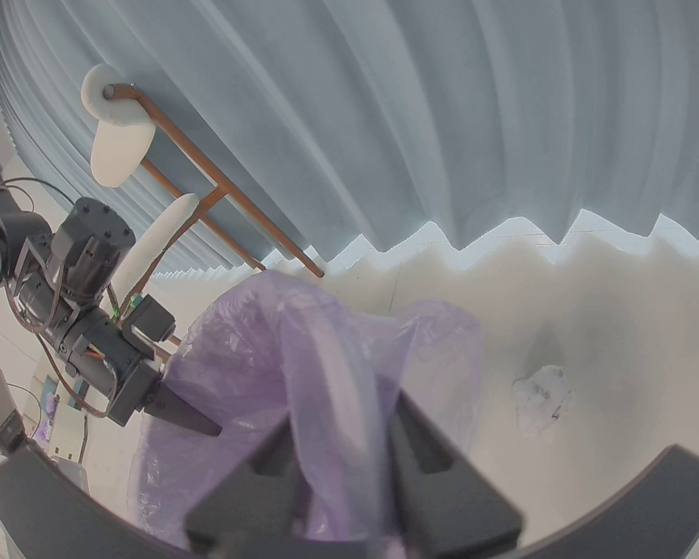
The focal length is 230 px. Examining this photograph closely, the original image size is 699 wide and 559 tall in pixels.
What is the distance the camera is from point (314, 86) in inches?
12.64

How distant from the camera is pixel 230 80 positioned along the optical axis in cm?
35.4

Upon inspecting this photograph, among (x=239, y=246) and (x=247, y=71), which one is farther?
(x=239, y=246)

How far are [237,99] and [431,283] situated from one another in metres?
0.612

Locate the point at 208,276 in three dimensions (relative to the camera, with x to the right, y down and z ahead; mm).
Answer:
(-863, -13, 1283)

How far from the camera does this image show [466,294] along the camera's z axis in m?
0.473

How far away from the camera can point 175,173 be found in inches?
24.59

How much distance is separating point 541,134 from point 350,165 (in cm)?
35.7

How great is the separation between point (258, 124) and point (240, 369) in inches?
20.14

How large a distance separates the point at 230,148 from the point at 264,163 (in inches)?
3.43

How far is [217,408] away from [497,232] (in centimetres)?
63.9

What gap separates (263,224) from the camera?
0.596 m

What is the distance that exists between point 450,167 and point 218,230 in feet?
2.694

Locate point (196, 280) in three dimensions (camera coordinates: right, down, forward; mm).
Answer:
(-1010, 14, 1363)

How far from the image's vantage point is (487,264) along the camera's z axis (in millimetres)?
484

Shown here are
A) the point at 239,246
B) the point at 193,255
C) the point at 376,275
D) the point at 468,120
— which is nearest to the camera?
the point at 468,120

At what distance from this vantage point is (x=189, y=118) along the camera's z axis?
403mm

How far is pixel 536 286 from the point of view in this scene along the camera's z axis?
0.394 m

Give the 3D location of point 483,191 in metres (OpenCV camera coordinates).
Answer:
(0.272, -0.177, 0.407)

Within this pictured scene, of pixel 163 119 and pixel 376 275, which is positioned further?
pixel 376 275

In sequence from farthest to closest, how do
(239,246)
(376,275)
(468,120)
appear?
(239,246) > (376,275) > (468,120)

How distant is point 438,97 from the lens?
0.882 feet

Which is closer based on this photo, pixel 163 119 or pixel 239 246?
pixel 163 119
